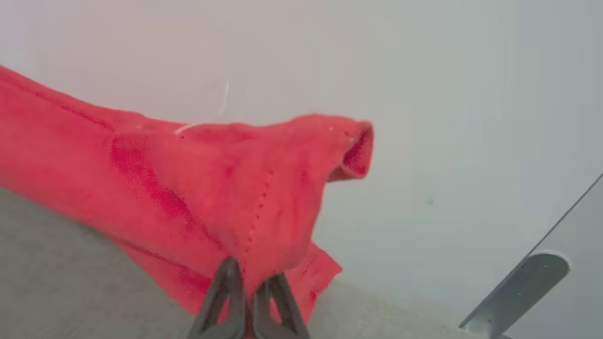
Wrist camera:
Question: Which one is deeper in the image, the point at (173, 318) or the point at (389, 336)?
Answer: The point at (389, 336)

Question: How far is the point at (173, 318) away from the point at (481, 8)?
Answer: 11.2 inches

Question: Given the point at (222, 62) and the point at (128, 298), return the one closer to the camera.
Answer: The point at (128, 298)

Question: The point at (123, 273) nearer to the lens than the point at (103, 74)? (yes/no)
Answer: Yes

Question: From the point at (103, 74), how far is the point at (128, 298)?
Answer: 10.7 inches

